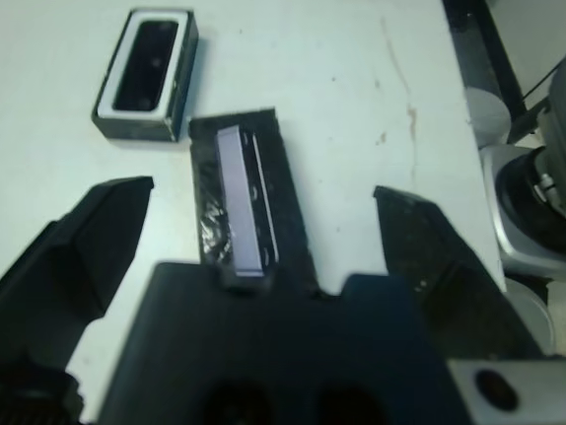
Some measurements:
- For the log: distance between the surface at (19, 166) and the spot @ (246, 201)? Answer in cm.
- 15.5 centimeters
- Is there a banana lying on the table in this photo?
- No, there isn't.
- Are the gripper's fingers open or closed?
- The gripper is open, with its two dark fingers spread wide apart.
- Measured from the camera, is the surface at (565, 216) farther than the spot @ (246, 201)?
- yes
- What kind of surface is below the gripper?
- It is a white, table-like surface with a few brownish marks.
